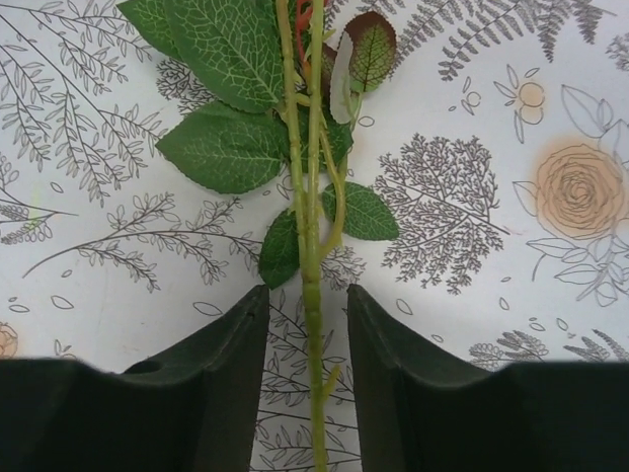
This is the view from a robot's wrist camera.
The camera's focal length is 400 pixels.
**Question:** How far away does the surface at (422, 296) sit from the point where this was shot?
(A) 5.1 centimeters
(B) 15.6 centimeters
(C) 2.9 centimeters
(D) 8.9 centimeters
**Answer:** B

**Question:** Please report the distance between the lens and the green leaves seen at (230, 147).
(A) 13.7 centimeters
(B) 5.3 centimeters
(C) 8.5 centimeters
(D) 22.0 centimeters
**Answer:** A

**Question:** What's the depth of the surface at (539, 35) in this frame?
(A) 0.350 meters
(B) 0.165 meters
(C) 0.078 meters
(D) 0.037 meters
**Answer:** B

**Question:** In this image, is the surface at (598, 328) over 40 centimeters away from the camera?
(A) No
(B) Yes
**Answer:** A

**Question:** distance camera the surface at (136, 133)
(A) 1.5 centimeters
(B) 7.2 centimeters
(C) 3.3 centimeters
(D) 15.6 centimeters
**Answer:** D

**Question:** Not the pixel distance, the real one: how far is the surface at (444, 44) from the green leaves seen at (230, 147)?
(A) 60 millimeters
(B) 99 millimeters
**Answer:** B

